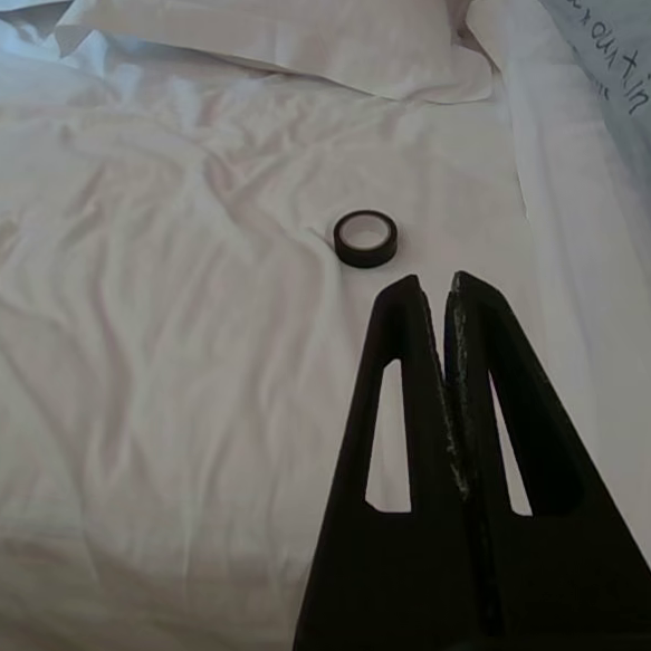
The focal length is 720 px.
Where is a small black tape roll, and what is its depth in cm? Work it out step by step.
Pixel: (366, 239)
Edge pixels: (333, 239), (398, 239)
Size in the image = 398 - 333 = 65 px
True size ≈ 5.5 cm
Depth = focal length × true size / size in the image = 720 × 5.5 / 65 = 60.9 cm
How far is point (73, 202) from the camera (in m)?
0.646
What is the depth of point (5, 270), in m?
0.576
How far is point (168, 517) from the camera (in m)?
0.449
